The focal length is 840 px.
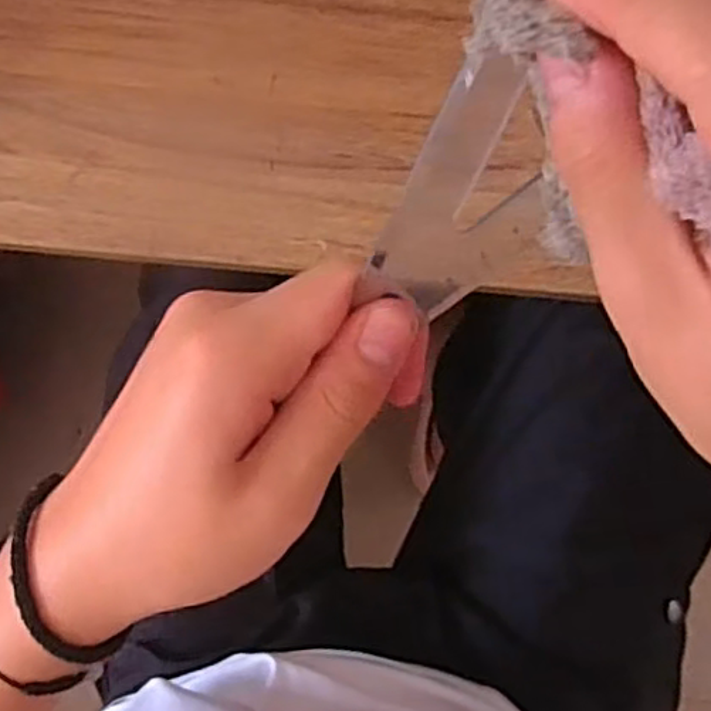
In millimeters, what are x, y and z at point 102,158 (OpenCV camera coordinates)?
(-111, -86, 353)

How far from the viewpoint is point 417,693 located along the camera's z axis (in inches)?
18.21

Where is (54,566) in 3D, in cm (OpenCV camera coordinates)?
(-8.6, 6.0, 22.6)

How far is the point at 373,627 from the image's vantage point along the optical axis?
1.734ft

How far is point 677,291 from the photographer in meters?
0.189

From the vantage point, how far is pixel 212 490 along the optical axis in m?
0.208

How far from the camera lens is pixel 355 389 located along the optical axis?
8.50 inches

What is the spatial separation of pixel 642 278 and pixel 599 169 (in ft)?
0.083

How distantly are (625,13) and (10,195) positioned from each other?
0.270m

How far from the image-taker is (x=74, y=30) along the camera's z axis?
1.184ft

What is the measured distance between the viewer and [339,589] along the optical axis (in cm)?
52.5

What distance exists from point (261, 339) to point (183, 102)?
194mm

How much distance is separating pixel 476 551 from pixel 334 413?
1.136 feet

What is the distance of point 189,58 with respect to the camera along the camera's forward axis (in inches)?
14.27

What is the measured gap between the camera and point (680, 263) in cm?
18.7

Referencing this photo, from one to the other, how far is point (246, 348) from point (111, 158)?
18.9cm

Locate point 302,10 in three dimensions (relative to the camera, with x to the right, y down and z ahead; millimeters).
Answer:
(-25, -149, 366)
